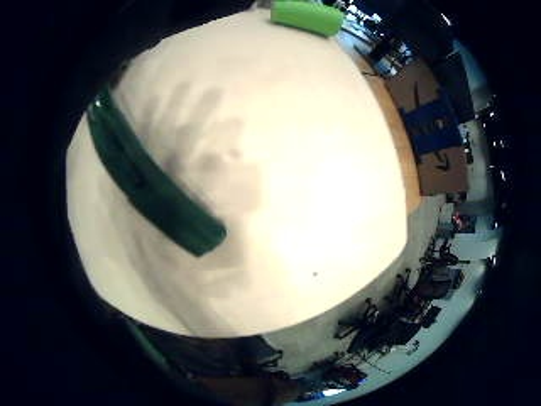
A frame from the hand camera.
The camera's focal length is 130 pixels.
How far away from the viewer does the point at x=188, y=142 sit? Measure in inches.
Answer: ~2.9 inches
